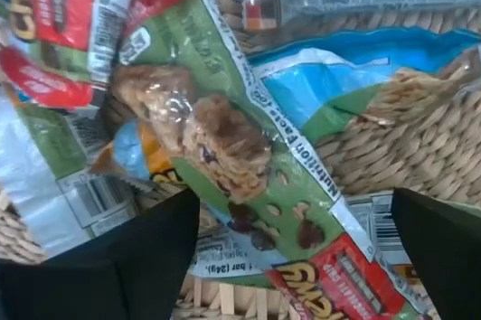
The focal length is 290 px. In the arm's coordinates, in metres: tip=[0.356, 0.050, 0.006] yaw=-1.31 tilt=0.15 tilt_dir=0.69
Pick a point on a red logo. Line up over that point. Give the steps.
Red logo: at (348, 280)
Where the gripper would land: (293, 205)
Offset right in the image ≈ 0.016 m
Offset up in the image ≈ -0.013 m
Image right, in the arm's axes = (cos(yaw), sin(yaw)) = (cos(-1.31), sin(-1.31)) = (0.258, -0.966)
Image up, in the arm's axes = (-sin(yaw), cos(yaw)) = (0.966, 0.258)
Move = offset right × image right + offset up × image up = 0.016 × (0.258, -0.966) + (-0.013) × (0.966, 0.258) = (-0.008, -0.019) m
Target = tip + move = (0.356, 0.050) + (-0.008, -0.019) = (0.348, 0.031) m
Length of the move = √((-0.008)² + (-0.019)²) = 0.021 m
Lined up before the move (within 0.02 m)? 0.021 ≥ 0.02, so no
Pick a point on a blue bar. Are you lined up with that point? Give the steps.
Blue bar: at (337, 85)
Where the gripper would land: (293, 205)
Offset right in the image ≈ 0.012 m
Offset up in the image ≈ 0.043 m
Image right, in the arm's axes = (cos(yaw), sin(yaw)) = (cos(-1.31), sin(-1.31)) = (0.258, -0.966)
Image up, in the arm's axes = (-sin(yaw), cos(yaw)) = (0.966, 0.258)
Move = offset right × image right + offset up × image up = 0.012 × (0.258, -0.966) + 0.043 × (0.966, 0.258) = (0.045, 0.000) m
Target = tip + move = (0.356, 0.050) + (0.045, 0.000) = (0.401, 0.050) m
Length of the move = √(0.045² + 0.000²) = 0.045 m
Lined up (within 0.02 m)? 0.045 ≥ 0.02, so no
